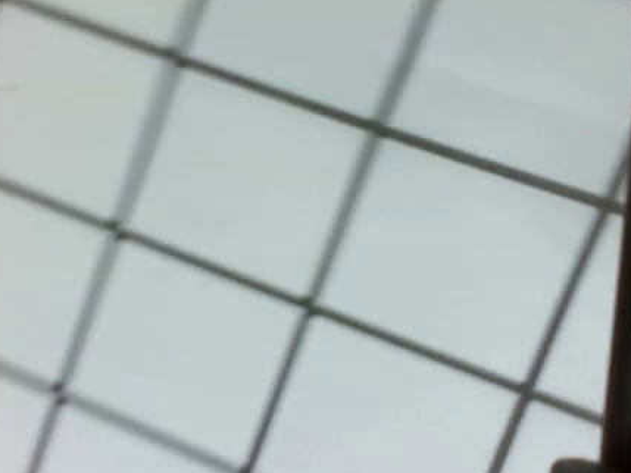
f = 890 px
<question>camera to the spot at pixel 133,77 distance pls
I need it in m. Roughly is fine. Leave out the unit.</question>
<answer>0.23</answer>
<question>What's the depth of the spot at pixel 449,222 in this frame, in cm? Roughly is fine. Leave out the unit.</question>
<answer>22</answer>
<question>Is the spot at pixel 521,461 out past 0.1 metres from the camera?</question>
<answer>yes</answer>
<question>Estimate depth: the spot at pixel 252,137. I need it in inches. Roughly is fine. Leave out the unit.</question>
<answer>9</answer>
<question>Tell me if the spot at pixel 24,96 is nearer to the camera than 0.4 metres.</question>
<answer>yes</answer>
